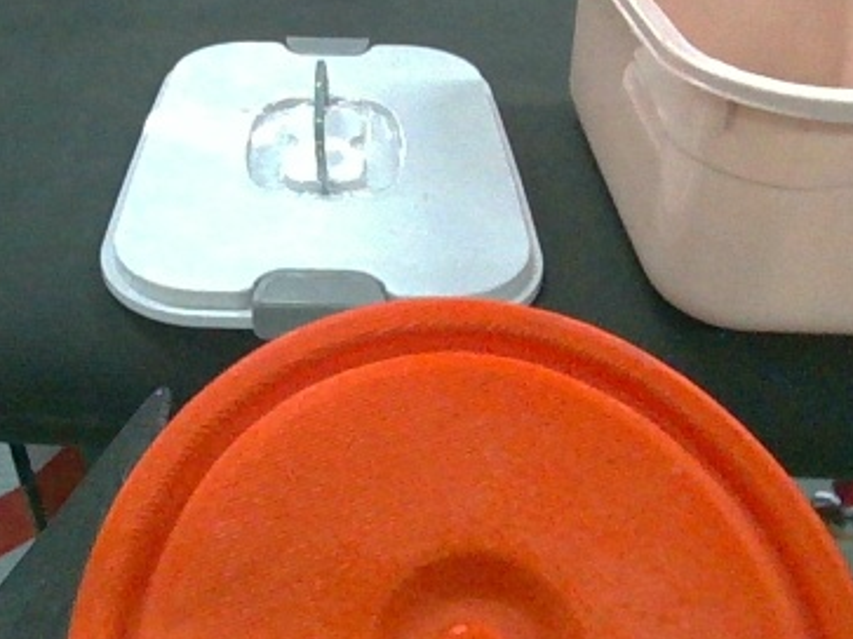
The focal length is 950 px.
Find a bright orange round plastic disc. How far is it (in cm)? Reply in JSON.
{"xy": [449, 527], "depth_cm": 6.7}
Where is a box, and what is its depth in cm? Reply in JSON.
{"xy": [837, 139], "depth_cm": 38.4}
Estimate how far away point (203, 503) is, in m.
0.07
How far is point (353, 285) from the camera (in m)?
0.48
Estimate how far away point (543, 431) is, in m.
0.07
